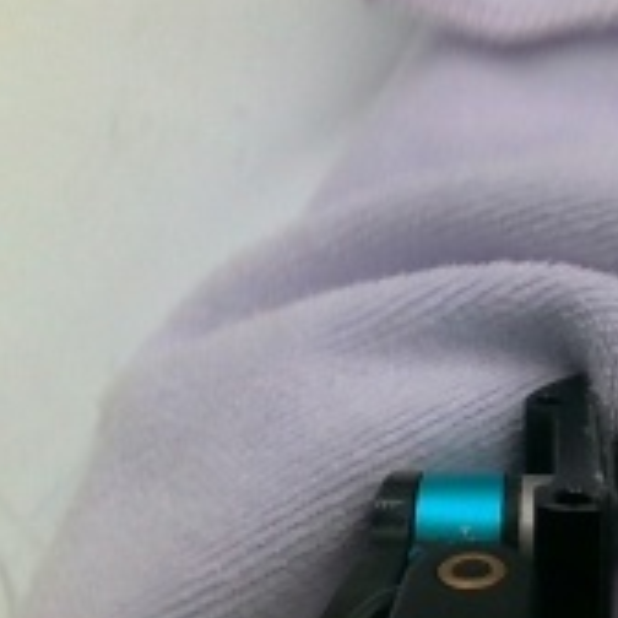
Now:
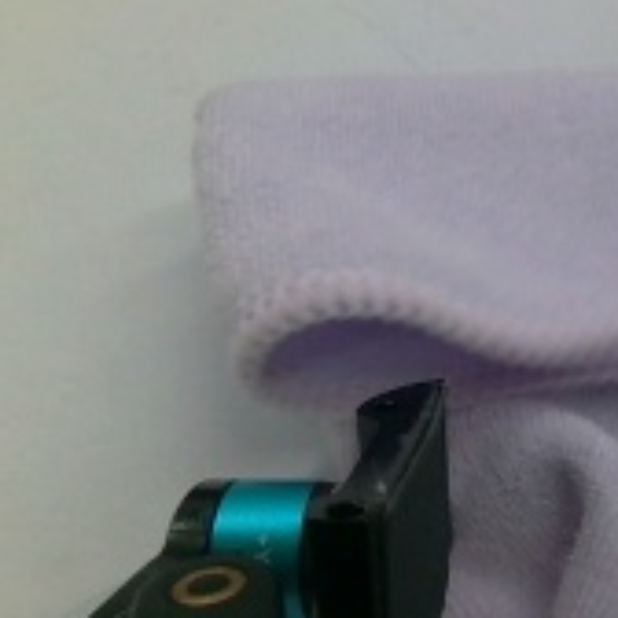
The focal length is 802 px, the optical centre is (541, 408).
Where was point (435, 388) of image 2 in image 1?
on the gripper
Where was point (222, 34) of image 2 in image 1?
out of view
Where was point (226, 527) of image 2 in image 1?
on the gripper
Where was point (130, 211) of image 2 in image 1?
out of view
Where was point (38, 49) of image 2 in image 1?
out of view
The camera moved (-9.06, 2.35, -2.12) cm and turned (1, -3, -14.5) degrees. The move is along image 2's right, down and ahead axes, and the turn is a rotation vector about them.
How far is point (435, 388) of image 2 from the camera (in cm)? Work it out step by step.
Same point in image 1: it moves with the camera, so can't triangulate
Depth by eye: about 9.2 cm
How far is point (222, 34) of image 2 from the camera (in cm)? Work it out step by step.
Same point in image 1: out of view, so can't triangulate
Depth by eye: about 17.0 cm
